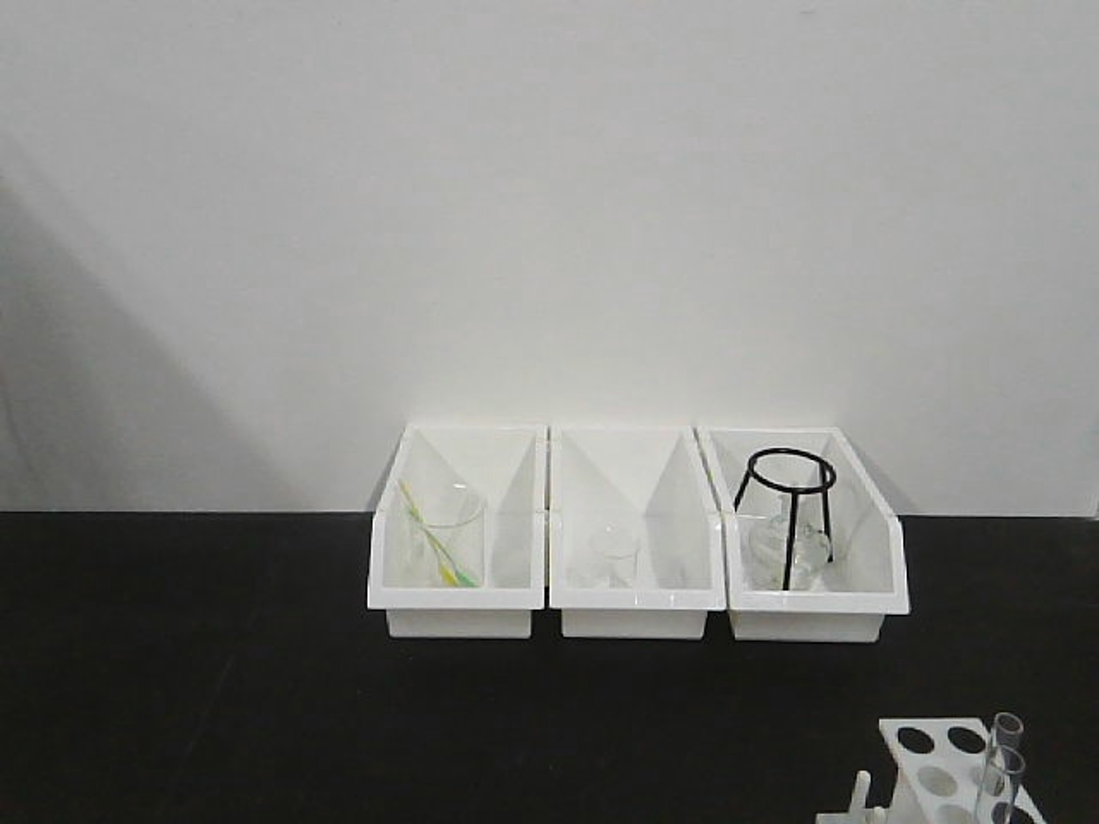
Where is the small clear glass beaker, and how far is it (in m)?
(612, 558), 0.866 m
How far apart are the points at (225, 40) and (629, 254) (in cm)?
42.3
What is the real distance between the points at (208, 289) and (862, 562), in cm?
70.7
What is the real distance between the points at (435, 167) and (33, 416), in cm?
52.2
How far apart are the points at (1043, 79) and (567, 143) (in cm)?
43.6
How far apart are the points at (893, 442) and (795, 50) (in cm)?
42.8
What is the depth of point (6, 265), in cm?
84.6
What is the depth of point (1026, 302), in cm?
86.1
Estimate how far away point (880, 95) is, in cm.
78.4
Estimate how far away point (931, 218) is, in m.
0.83
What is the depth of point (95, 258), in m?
0.85
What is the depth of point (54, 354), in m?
0.89
